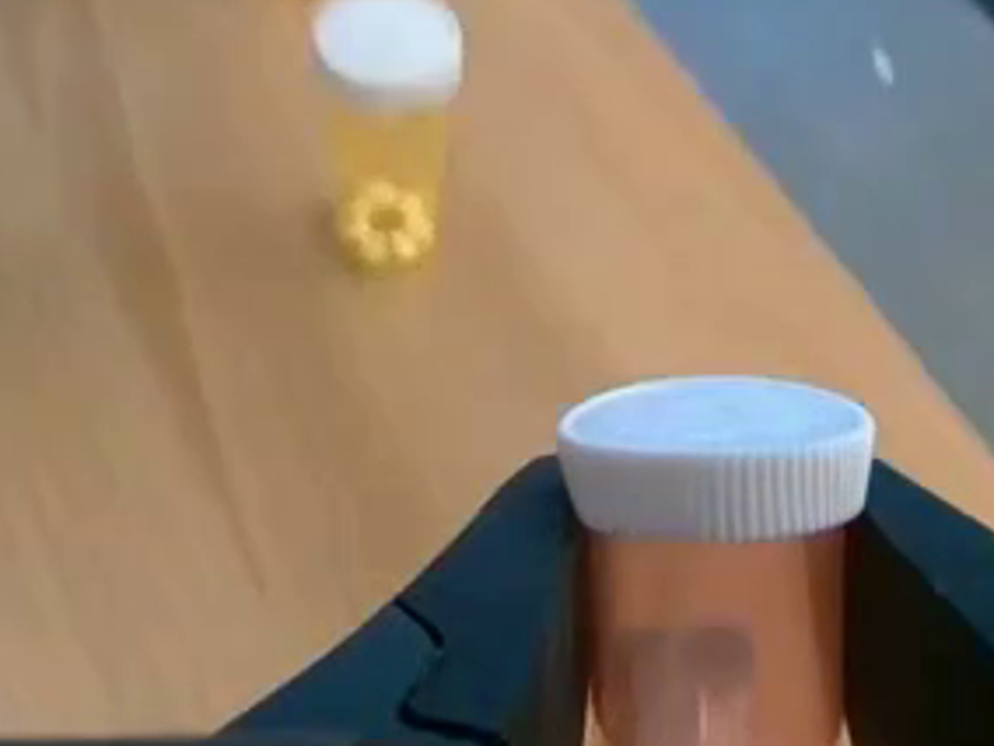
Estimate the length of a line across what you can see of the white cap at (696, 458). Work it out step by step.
Real size ≈ 2.5 cm
Opposite edges: (561, 458), (873, 458)
Size in pixels = 873 - 561 = 312 px
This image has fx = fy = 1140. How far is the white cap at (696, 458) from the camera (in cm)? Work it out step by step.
Distance = focal length × real size / size in pixels = 1140 × 2.5 / 312 = 9.1 cm
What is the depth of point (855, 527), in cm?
9.0
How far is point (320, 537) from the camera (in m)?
0.22
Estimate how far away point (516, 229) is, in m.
0.26
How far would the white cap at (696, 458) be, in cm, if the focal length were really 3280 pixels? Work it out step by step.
Distance = focal length × real size / size in pixels = 3280 × 2.5 / 312 = 26.3 cm
